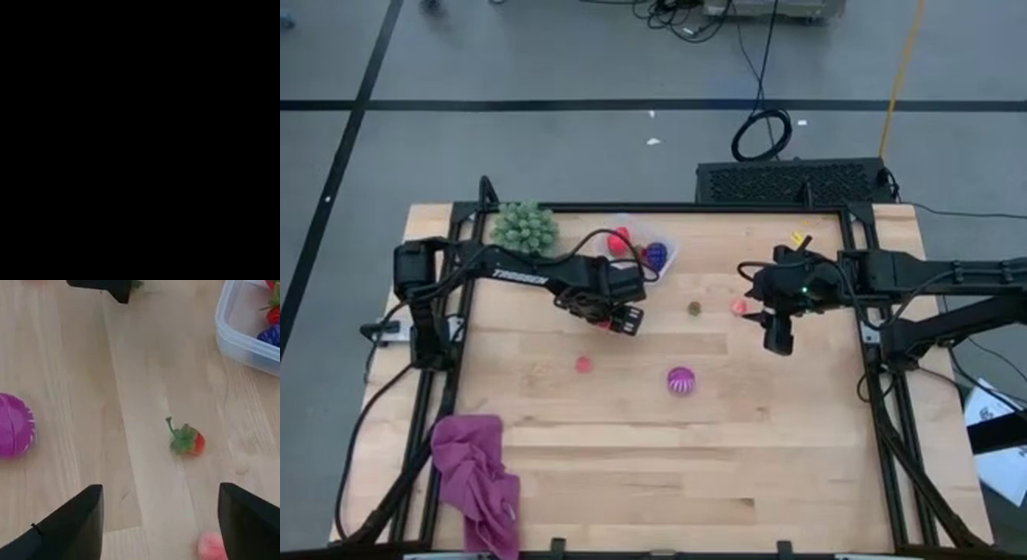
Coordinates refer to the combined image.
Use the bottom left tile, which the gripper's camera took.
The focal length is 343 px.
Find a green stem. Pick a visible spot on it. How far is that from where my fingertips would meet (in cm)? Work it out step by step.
Where the fingertips would meet: at (161, 498), depth ~ 10.9 cm
Green stem: at (186, 440), depth ~ 30.7 cm
Forward = object depth - fingertip depth = 30.7 - 10.9 = 19.8 cm
Right of the fingertips ~ 4.2 cm
Down from the fingertips ~ -1.8 cm
Straight-line distance = sqrt(forward**2 + right**2 + down**2) = sqrt(19.8**2 + 4.2**2 + (-1.8)**2) = 20.3 cm
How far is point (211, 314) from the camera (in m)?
0.374
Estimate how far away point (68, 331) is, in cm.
35.5
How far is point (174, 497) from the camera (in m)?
0.301
